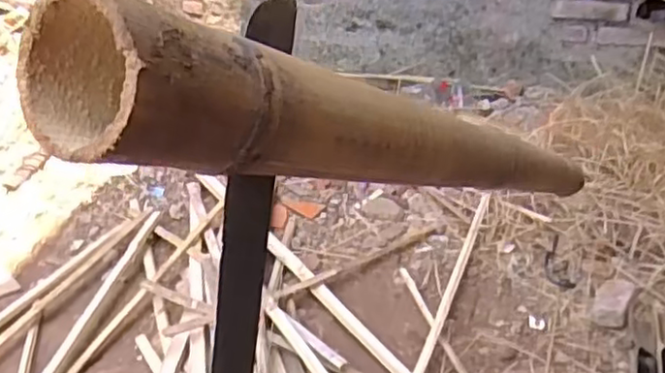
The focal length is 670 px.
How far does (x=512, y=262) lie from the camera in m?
1.405

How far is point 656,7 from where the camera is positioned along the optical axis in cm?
202.0

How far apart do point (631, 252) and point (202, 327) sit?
0.875m

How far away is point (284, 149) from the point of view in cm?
25.7

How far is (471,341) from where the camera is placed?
1.239 metres

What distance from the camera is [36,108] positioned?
205 millimetres

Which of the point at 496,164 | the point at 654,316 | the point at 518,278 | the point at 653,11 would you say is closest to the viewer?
the point at 496,164

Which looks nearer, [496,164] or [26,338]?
[496,164]

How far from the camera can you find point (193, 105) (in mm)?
209

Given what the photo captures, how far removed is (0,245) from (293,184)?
66.2cm

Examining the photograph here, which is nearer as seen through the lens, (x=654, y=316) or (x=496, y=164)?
(x=496, y=164)

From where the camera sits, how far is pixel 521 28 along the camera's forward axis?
2.008 meters

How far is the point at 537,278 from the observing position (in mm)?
1372

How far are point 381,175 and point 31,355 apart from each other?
1058 mm

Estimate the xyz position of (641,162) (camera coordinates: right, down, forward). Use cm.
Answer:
(69.6, -5.5, 150.4)

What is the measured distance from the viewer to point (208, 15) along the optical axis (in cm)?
236.7

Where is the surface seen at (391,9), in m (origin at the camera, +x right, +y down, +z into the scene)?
(0.189, -0.570, 2.153)

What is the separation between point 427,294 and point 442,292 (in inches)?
1.23

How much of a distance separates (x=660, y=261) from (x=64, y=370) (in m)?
1.155

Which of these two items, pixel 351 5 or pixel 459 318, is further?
pixel 351 5

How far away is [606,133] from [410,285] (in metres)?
0.576

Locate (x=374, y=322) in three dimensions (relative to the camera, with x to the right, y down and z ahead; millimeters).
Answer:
(80, 258, 1274)

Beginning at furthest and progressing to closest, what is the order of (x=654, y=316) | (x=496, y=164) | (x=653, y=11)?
(x=653, y=11) → (x=654, y=316) → (x=496, y=164)
